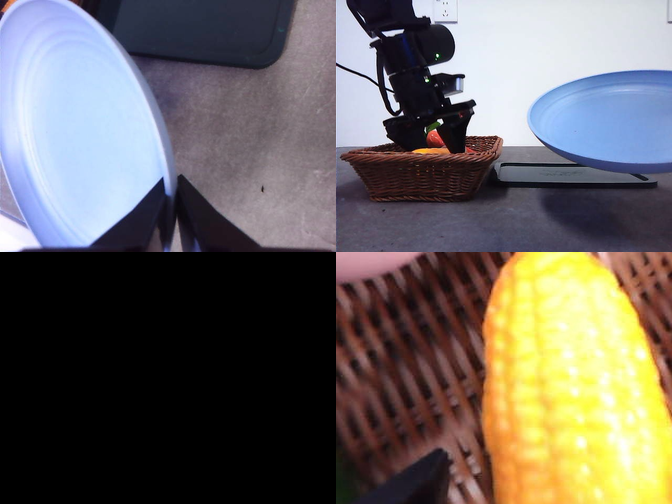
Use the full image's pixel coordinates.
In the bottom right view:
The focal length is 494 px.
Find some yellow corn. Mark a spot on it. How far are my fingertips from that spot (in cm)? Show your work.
Where the fingertips would meet: at (581, 460), depth ≈ 12.3 cm
Yellow corn: at (581, 440), depth ≈ 10.4 cm
Forward = object depth - fingertip depth = 10.4 - 12.3 = -1.9 cm
Right of the fingertips ≈ 0.0 cm
Down from the fingertips ≈ -0.9 cm
Straight-line distance = sqrt(forward^2 + right^2 + down^2) = sqrt((-1.9)^2 + 0.0^2 + (-0.9)^2) = 2.1 cm
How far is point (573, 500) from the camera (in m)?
0.104
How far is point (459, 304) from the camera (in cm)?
14.6
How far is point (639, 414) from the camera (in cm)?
11.0
